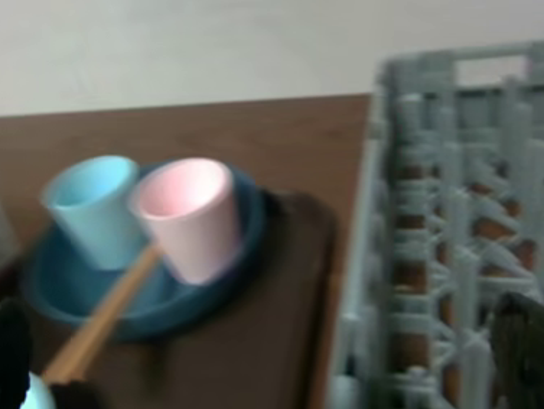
Q1. For a person facing the camera, which one is on their right, the light blue cup located at <97, 204> or the pale pink cup located at <179, 217>?
A1. the light blue cup

Q2. In a per-half count of items, which half's total, left or right, does the light blue cup located at <97, 204> not add to?
A2. right

Q3. Annotating this image, I draw a line starting at the pale pink cup located at <179, 217> and ending at the gripper. Does it head right or left?
A3. right

